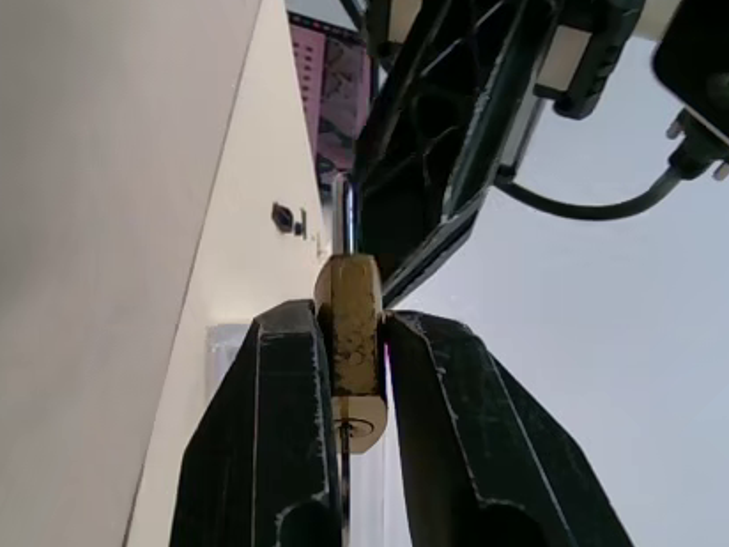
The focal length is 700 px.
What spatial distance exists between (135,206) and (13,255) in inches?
3.63

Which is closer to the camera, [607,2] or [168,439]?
[607,2]

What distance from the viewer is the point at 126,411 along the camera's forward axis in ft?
0.937

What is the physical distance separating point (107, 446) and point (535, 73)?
0.214 meters

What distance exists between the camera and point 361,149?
0.135 metres

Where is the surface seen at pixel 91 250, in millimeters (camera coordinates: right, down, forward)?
(-100, -8, 248)

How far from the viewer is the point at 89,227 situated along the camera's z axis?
0.246 meters

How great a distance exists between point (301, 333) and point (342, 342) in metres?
0.013

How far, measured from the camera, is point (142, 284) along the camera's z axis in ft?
0.986

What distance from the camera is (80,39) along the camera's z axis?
0.236 metres

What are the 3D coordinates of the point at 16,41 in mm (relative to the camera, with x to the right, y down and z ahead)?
(-103, -69, 199)

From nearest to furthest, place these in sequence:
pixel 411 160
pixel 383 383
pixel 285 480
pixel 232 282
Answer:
pixel 285 480 → pixel 383 383 → pixel 411 160 → pixel 232 282

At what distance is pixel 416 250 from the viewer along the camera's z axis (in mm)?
125

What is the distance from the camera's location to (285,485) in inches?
2.43

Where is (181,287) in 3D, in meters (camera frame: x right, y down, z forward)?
(-0.095, 0.007, 0.356)

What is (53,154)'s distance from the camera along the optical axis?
221 millimetres

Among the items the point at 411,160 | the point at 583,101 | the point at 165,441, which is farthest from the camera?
the point at 165,441

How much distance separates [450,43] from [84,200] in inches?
6.26

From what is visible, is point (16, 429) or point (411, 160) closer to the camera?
point (411, 160)

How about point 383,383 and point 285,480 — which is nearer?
point 285,480

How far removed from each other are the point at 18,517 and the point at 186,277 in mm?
176

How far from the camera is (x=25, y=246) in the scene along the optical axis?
0.674ft

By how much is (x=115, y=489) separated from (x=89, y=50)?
6.77 inches
